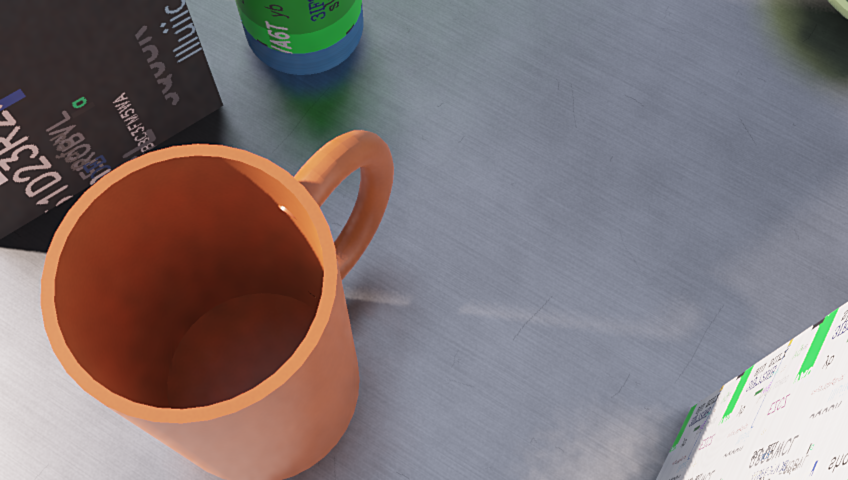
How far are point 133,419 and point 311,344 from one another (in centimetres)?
4.2

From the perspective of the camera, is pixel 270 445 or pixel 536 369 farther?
pixel 536 369

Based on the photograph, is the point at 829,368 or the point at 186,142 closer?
the point at 829,368

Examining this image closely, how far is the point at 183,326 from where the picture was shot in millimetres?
309

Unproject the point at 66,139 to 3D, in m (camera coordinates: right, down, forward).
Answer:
(-0.118, -0.033, 0.307)

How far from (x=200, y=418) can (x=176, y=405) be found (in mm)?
113

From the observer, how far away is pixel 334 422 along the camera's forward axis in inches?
11.00

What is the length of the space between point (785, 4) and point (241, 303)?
0.244 meters

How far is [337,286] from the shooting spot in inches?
8.38

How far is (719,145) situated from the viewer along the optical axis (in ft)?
1.143

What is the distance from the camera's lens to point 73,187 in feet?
1.086

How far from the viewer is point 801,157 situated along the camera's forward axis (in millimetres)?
347

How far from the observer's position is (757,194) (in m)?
0.341

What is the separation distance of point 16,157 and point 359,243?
4.48 inches

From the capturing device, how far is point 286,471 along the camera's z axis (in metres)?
0.289

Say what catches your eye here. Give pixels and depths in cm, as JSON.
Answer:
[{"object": "mug", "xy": [218, 300], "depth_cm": 31.4}]

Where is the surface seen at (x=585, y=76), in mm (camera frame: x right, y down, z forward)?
(62, -63, 358)

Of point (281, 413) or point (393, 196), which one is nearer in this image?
point (281, 413)
